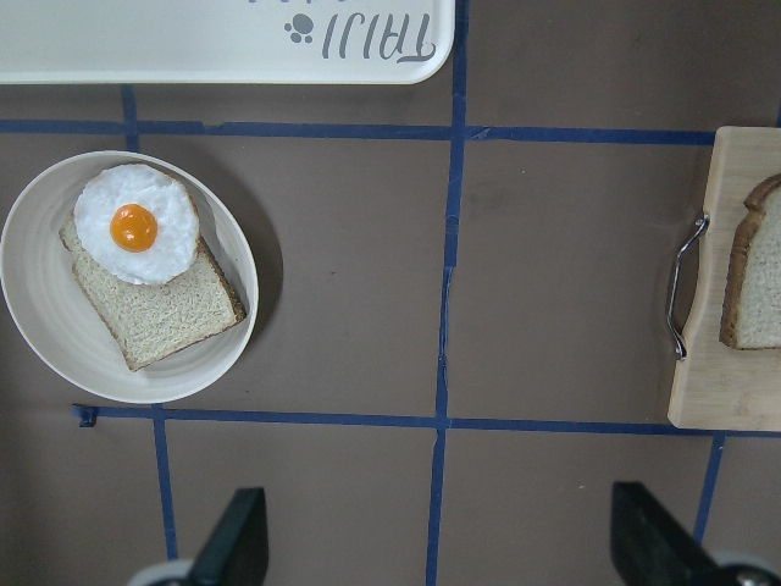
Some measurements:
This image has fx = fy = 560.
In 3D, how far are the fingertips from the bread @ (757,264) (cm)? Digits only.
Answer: 36.8
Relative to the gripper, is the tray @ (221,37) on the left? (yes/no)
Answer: Yes.
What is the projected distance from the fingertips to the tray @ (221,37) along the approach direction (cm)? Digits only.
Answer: 26.4
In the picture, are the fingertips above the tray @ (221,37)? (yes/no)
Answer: No.
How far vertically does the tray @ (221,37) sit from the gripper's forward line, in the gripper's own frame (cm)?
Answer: 21.8 up
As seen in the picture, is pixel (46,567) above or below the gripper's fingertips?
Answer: Below.
